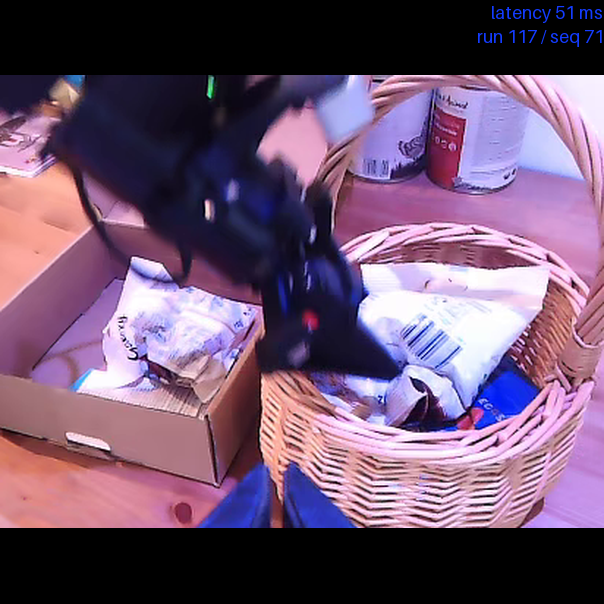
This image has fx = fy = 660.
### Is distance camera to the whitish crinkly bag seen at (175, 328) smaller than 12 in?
No

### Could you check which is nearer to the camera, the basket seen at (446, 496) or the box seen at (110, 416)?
basket

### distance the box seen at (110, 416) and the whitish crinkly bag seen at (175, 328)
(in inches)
4.9

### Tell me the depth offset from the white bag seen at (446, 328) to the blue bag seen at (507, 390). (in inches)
2.3

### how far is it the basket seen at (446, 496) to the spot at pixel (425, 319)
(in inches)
3.8

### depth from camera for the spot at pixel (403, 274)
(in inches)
16.8

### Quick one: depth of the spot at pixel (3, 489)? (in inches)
17.2

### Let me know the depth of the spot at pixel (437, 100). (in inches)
29.2

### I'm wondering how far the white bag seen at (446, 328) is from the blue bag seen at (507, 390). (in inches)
3.5

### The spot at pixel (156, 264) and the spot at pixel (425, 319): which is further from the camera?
spot at pixel (156, 264)

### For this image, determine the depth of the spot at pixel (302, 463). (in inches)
14.1

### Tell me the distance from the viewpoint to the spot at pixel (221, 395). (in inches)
16.1

